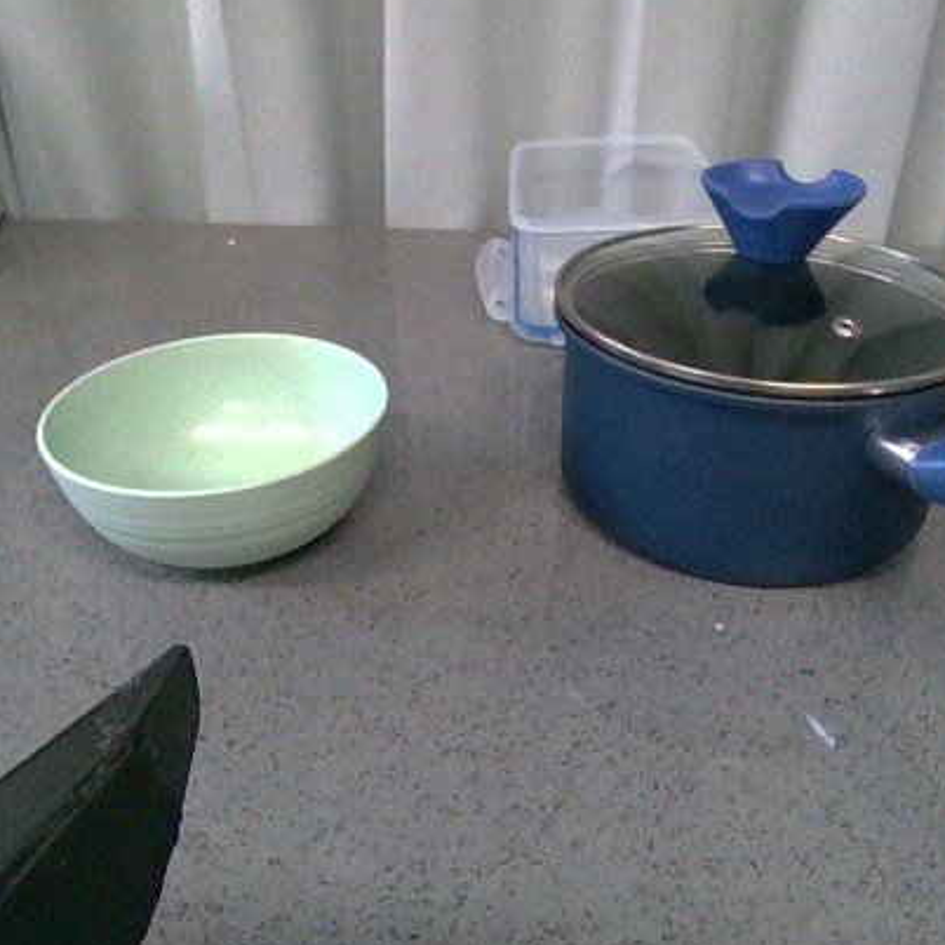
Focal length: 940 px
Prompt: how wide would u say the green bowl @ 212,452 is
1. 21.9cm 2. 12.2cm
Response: 2. 12.2cm

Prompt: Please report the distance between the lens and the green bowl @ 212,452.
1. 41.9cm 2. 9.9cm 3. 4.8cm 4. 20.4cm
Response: 1. 41.9cm

